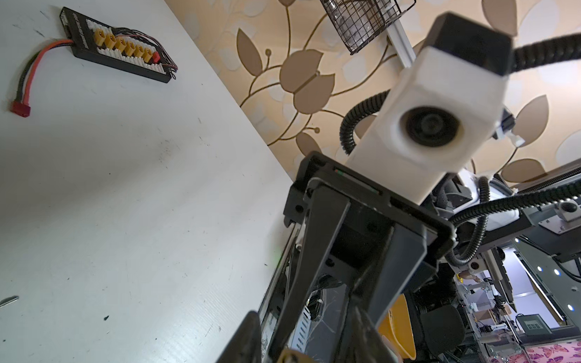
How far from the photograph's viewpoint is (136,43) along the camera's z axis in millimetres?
435

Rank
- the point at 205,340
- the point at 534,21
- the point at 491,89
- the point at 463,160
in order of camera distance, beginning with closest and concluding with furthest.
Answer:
the point at 491,89
the point at 463,160
the point at 205,340
the point at 534,21

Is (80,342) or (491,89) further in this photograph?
(80,342)

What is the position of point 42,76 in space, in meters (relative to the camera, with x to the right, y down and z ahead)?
(-0.308, -0.123, 0.323)

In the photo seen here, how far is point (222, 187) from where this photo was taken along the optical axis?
0.474 metres

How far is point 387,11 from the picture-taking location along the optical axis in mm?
499

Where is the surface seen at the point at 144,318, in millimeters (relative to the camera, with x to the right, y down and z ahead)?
(-171, 151, 286)

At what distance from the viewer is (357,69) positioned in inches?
23.44

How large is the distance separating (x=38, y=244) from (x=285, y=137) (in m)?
0.565

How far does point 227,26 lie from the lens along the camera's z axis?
648 millimetres

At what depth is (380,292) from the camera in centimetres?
10.6

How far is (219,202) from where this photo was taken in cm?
45.1

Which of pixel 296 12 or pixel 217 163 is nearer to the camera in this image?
pixel 217 163

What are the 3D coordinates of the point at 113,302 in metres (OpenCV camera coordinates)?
(-0.194, 0.126, 0.272)

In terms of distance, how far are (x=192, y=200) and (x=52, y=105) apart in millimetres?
197

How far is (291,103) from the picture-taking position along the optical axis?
26.86 inches

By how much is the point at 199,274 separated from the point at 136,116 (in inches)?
10.11

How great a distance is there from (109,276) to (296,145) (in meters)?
0.543

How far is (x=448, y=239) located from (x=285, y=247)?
17.36 inches

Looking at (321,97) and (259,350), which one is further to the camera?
(321,97)

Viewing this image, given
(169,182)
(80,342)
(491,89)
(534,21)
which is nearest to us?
(491,89)

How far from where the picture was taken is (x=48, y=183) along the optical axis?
0.913ft

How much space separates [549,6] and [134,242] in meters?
0.836
